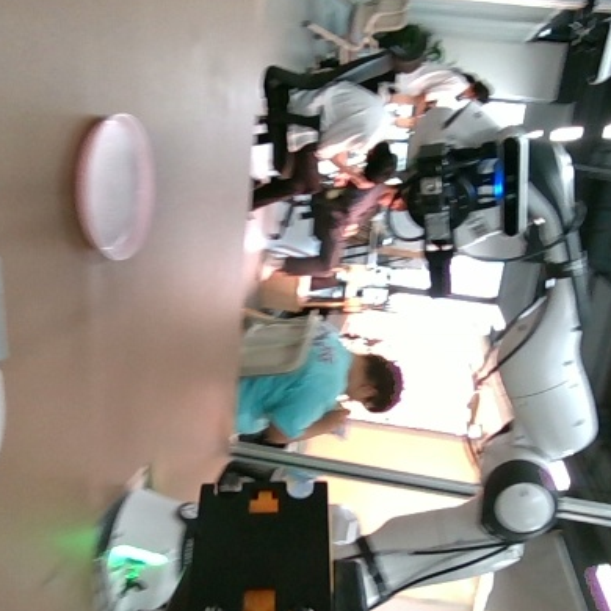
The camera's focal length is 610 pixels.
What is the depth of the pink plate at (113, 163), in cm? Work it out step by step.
Real size ≈ 17.6 cm
Edge pixels: (115, 115), (115, 259)
Size in the image = 259 - 115 = 144 px
Depth = focal length × real size / size in the image = 610 × 17.6 / 144 = 74.6 cm
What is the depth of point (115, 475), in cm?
91.0
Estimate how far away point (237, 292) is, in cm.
142.4
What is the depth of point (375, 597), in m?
0.908
